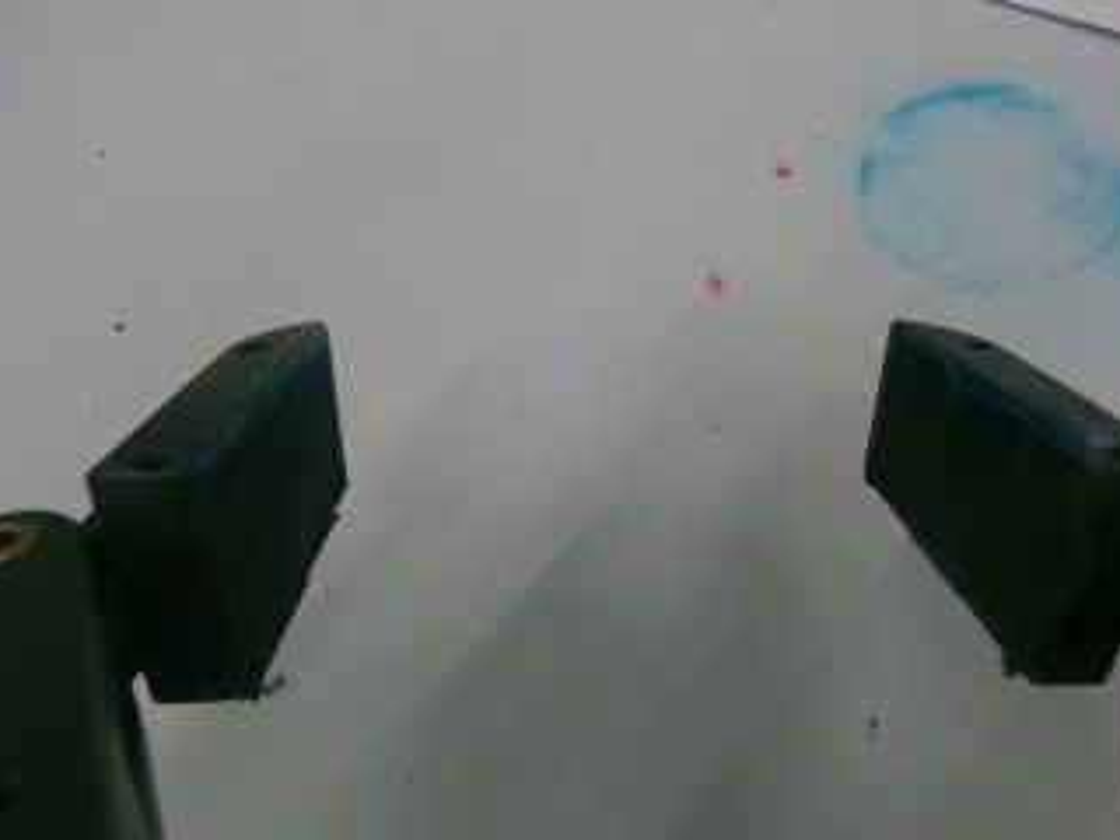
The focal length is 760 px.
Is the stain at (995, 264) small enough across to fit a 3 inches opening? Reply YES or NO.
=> YES
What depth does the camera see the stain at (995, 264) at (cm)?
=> 13.2 centimeters
